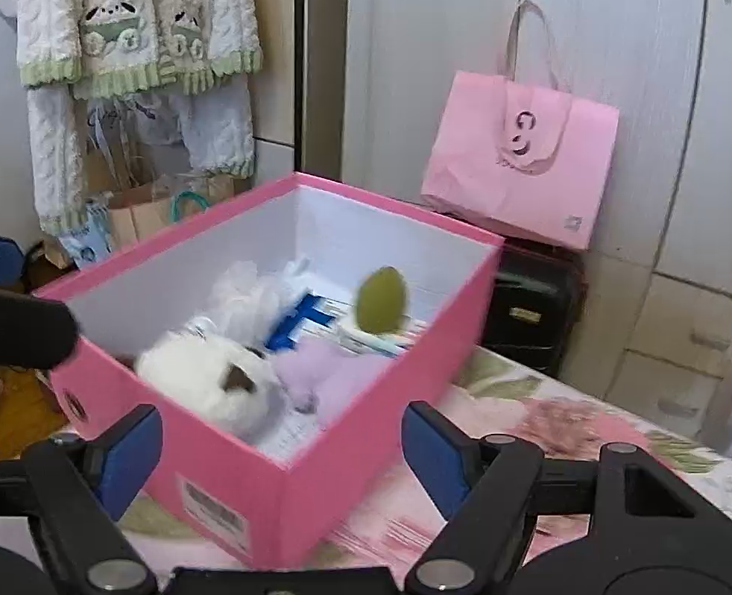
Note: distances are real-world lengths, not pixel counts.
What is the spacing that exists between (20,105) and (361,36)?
106.3cm

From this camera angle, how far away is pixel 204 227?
41.8 cm

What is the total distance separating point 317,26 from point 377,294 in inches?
40.39

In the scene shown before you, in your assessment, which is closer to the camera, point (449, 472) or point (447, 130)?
point (449, 472)

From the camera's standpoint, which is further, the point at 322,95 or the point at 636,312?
the point at 322,95

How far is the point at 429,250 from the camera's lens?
0.467 meters

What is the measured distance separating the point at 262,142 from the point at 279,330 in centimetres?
105.6

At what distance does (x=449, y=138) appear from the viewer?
0.964 metres

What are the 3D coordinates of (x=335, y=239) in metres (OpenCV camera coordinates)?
(-0.028, -0.053, 0.515)

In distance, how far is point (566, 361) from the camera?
118.1 centimetres

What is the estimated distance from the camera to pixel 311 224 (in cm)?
52.2

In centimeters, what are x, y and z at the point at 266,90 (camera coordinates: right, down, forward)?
(-23.9, -52.1, 131.7)

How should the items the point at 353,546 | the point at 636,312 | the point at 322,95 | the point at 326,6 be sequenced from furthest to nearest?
the point at 322,95, the point at 326,6, the point at 636,312, the point at 353,546

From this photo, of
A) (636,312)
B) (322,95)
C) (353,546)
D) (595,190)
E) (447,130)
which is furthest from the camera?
(322,95)

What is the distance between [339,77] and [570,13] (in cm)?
58.6

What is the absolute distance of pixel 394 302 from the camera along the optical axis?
0.409 metres

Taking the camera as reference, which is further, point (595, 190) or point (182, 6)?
point (182, 6)

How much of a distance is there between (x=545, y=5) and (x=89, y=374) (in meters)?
0.957

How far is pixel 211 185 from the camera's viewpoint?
1.313 m

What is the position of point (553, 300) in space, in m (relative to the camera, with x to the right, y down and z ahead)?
(0.316, 0.005, 0.898)

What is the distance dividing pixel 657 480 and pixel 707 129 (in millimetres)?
1018

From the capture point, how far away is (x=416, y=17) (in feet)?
3.221

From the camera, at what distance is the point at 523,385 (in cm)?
45.2
